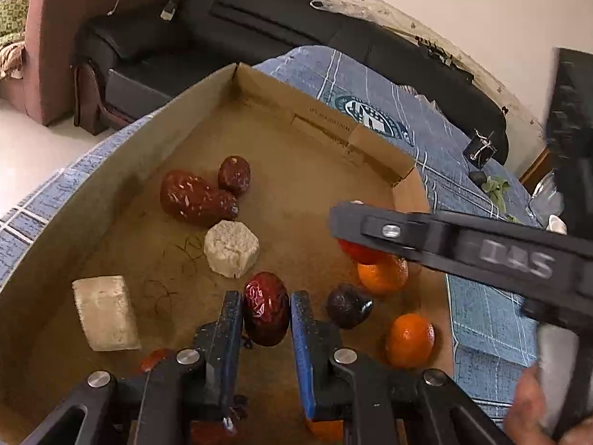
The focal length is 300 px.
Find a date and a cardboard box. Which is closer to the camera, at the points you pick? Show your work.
Date: pixel (266, 307), depth ≈ 10.8 cm
Cardboard box: pixel (134, 149), depth ≈ 14.4 cm
Comparison: 10.8 < 14.4
Closer: date
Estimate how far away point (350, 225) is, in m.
0.133
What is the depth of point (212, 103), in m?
0.229
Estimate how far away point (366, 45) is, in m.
1.103
